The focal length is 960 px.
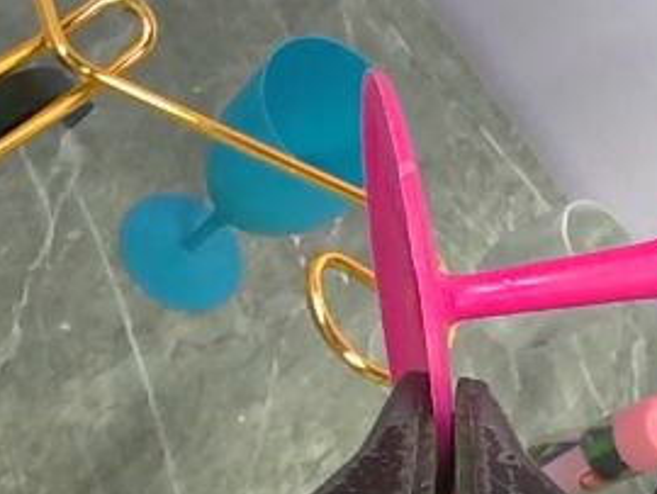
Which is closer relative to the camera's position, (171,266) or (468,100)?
(171,266)

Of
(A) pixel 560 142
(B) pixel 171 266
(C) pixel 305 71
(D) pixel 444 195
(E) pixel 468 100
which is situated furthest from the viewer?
(A) pixel 560 142

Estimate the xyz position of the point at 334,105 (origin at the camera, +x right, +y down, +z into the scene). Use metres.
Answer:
(0.004, -0.072, 0.497)

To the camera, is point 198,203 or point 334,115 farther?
point 198,203

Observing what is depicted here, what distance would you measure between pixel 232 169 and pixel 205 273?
12.7cm

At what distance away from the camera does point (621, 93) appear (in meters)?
0.78

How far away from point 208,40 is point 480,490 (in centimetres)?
59.1

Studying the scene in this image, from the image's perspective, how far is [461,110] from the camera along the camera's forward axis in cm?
77.4

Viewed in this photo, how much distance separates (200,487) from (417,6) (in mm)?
458

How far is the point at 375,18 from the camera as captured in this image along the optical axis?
30.08 inches

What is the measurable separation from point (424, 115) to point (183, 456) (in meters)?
0.35

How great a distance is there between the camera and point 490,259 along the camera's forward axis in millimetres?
671

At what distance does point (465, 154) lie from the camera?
755 mm

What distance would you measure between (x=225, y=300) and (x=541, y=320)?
10.51 inches

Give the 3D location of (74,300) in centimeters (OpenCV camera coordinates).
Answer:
(-13.2, 2.9, 52.4)

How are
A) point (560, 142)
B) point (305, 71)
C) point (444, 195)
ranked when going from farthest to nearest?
point (560, 142) > point (444, 195) > point (305, 71)

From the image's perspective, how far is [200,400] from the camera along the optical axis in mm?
538

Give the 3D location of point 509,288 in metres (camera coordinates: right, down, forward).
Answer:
(0.029, 0.007, 0.148)

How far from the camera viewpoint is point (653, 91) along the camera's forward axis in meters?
0.76

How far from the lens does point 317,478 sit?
55.5 centimetres

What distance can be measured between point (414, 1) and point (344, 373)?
1.164ft

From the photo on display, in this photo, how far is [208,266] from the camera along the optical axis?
1.881ft

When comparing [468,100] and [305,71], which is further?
[468,100]
